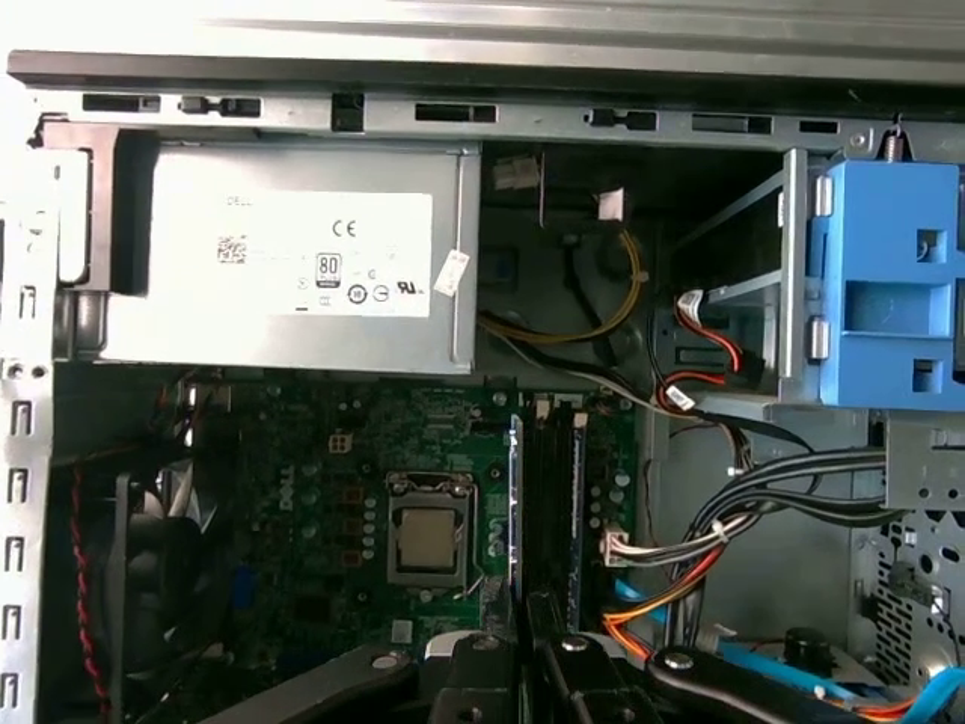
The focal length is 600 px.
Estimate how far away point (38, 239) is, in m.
0.194
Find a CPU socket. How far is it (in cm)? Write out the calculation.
Location: (430, 504)
Opposite edges: (431, 472), (431, 587)
Size in the image = 587 − 472 = 115 px
True size ≈ 6.6 cm
Distance = focal length × true size ÷ size in the image = 600 × 6.6 ÷ 115 = 34.4 cm
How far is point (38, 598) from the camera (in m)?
0.192
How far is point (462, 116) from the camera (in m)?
0.200
